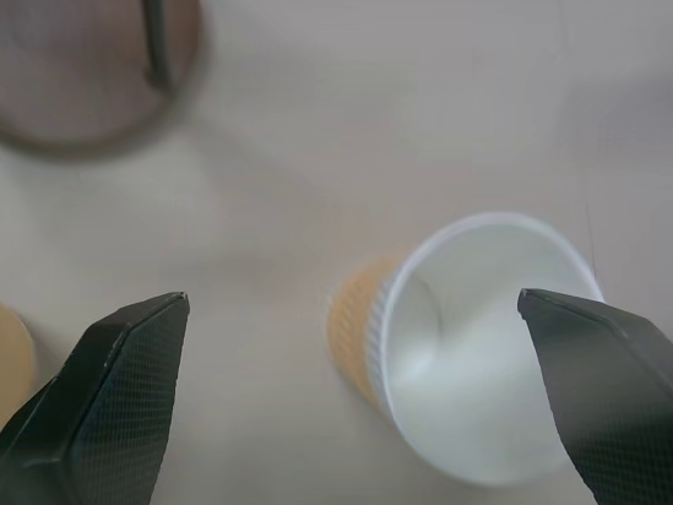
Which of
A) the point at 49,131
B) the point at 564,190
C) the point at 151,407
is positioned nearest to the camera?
the point at 151,407

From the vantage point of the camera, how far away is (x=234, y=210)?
0.203m

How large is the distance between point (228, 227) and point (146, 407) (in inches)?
5.25

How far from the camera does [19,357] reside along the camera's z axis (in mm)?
148

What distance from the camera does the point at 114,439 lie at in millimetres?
63

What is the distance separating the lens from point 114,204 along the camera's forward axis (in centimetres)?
18.6

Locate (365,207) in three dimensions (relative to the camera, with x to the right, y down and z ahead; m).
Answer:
(0.013, -0.020, 0.223)

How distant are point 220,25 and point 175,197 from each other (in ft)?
0.249

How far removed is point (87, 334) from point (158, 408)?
0.018 meters

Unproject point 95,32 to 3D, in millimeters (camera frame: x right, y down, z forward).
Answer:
(-94, -86, 185)

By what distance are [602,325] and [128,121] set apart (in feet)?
0.583

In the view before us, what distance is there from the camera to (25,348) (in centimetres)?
15.9

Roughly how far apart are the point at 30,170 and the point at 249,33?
105mm

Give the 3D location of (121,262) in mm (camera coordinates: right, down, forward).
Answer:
(-84, 4, 186)

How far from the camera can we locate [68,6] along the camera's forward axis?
182 mm

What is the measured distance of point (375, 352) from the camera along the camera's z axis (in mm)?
151

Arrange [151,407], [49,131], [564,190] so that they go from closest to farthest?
1. [151,407]
2. [49,131]
3. [564,190]

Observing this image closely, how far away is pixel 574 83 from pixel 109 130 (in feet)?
0.776

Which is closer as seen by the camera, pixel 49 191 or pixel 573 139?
pixel 49 191

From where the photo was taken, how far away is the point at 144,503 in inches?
2.79

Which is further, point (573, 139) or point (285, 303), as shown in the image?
point (573, 139)

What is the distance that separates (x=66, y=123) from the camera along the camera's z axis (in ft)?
0.591

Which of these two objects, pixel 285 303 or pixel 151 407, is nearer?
pixel 151 407
